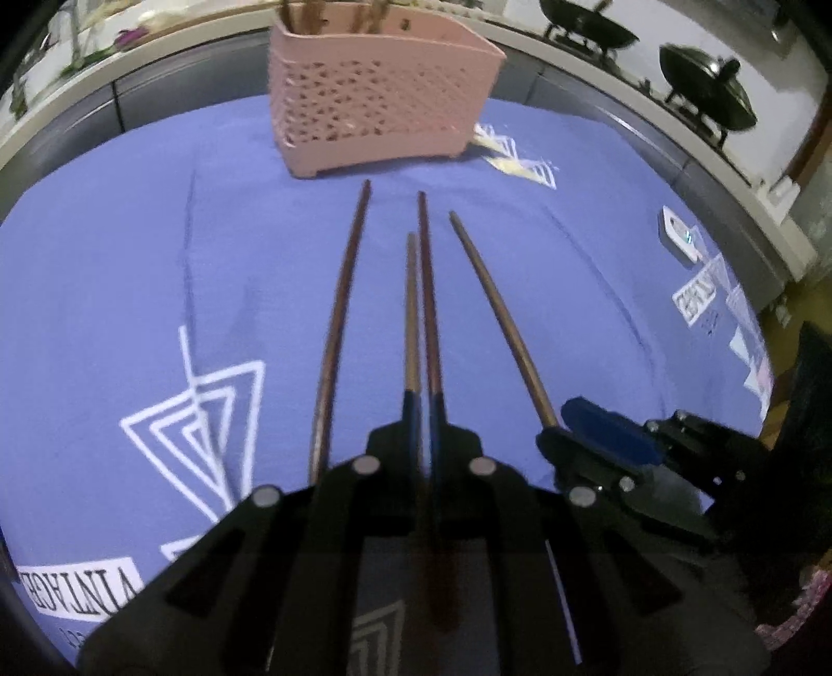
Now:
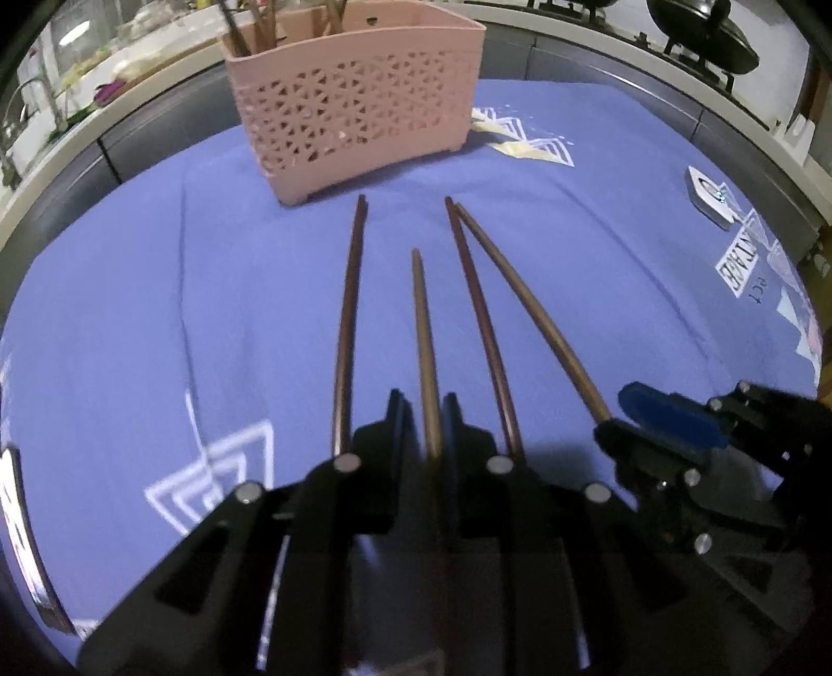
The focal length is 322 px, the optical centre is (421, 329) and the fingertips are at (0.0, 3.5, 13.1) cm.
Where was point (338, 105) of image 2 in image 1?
[365, 96]
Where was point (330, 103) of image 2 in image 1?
[359, 93]
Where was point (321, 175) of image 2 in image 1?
[334, 156]
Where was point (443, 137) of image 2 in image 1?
[446, 143]
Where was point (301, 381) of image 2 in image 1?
[296, 330]
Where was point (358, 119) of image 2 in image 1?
[378, 112]
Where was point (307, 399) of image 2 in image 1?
[299, 345]
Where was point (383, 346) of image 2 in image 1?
[374, 313]
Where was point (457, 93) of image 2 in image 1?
[467, 107]
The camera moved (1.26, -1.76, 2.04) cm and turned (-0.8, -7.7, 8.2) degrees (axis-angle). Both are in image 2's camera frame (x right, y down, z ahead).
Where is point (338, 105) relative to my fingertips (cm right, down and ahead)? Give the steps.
Match in image 1: (365, 96)
Lens distortion: too large to triangulate
Depth by eye ≈ 14.4 cm
Right of the camera ≈ -4.6 cm
Down from the camera ≈ -12.6 cm
From the fingertips = (right, down, depth) - fingertips = (-4.6, -12.6, 14.4) - (0.0, 3.5, 13.1) = (-4.6, -16.1, 1.3) cm
Between the fingers? no
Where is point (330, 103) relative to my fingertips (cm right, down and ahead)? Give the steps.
Match in image 1: (359, 93)
Lens distortion: too large to triangulate
Depth by eye ≈ 14.0 cm
Right of the camera ≈ -5.0 cm
Down from the camera ≈ -12.5 cm
From the fingertips = (right, down, depth) - fingertips = (-5.0, -12.5, 14.0) - (0.0, 3.5, 13.1) = (-5.0, -16.0, 0.9) cm
Between the fingers? no
